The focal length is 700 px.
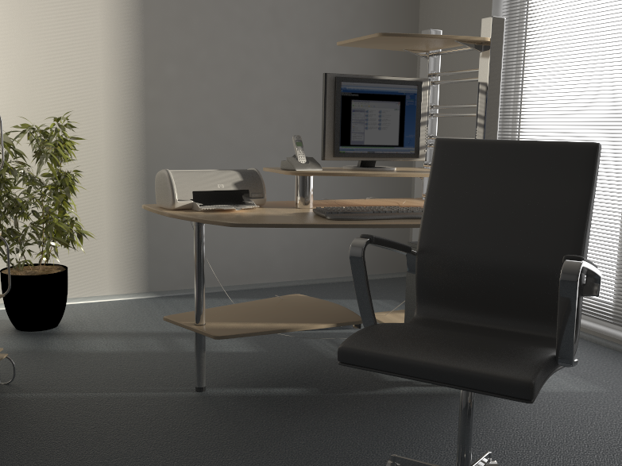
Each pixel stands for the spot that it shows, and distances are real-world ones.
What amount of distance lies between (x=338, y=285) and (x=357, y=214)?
7.48ft

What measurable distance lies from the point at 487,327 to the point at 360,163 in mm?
1391

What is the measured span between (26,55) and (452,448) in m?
3.15

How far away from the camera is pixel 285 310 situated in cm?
309

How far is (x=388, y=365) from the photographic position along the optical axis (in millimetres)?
1681

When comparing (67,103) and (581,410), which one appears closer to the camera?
(581,410)

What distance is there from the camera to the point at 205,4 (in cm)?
439

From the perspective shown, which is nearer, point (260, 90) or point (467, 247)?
point (467, 247)

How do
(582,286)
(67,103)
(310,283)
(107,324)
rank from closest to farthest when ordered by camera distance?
(582,286) → (107,324) → (67,103) → (310,283)

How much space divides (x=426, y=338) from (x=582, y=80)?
256 centimetres

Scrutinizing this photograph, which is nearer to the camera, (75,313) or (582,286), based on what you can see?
(582,286)

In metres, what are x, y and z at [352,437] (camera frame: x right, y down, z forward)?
(0.15, 0.72, 2.46)

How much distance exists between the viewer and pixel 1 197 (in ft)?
11.7

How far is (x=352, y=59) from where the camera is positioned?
486cm

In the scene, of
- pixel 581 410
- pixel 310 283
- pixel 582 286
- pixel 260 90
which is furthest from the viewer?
pixel 310 283

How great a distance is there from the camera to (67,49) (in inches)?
161

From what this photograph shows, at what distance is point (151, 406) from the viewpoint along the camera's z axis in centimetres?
270

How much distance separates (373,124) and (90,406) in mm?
1672

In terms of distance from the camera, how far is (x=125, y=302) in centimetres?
431

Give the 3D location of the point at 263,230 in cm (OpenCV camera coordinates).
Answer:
(-32, -2, 476)

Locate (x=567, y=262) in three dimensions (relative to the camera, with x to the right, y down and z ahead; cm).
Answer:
(59, 7, 160)

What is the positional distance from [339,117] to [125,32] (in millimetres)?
1786

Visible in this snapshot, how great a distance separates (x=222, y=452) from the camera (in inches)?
91.6
